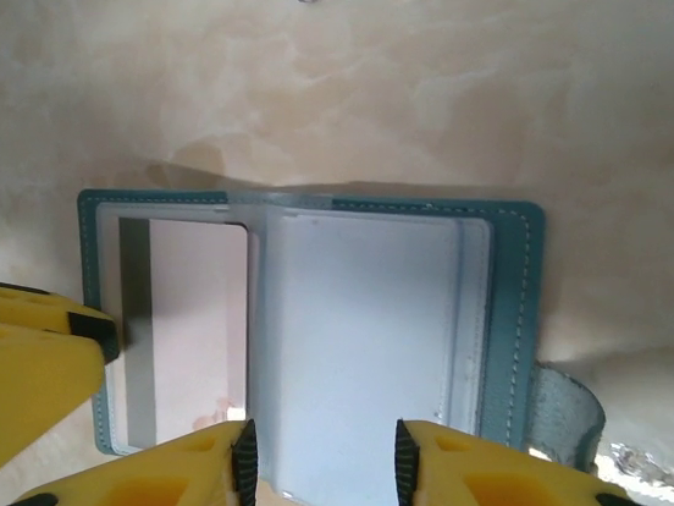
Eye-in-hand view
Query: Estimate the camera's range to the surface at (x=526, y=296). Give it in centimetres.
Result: Around 12.2 centimeters.
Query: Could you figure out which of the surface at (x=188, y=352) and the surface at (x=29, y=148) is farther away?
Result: The surface at (x=29, y=148) is further away.
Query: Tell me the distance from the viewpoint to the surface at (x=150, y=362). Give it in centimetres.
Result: It's roughly 17.1 centimeters from the lens.
